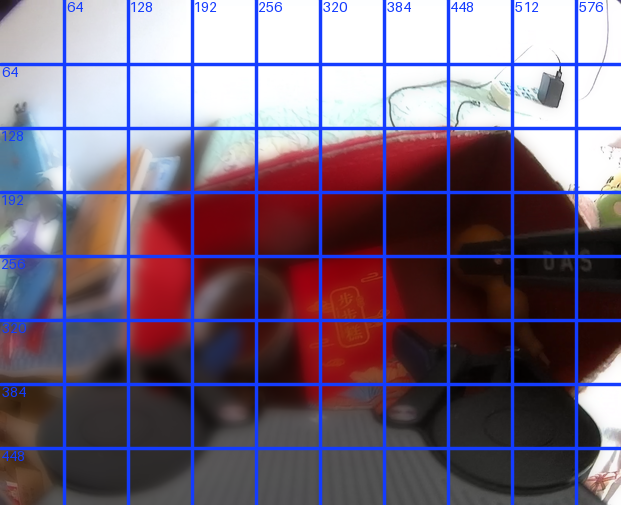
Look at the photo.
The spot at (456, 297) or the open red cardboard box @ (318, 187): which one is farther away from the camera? spot at (456, 297)
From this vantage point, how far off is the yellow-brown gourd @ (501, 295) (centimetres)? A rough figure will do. 20
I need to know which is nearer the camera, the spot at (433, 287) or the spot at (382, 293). spot at (382, 293)
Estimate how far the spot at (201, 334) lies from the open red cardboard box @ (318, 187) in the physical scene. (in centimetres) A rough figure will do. 14
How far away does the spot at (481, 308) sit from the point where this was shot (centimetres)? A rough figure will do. 23
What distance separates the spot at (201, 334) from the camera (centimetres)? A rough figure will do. 21
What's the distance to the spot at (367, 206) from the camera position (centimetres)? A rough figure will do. 24
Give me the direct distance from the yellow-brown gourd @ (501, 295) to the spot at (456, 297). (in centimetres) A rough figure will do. 5
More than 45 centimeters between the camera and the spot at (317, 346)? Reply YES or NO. NO
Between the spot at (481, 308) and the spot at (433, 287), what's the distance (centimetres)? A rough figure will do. 5
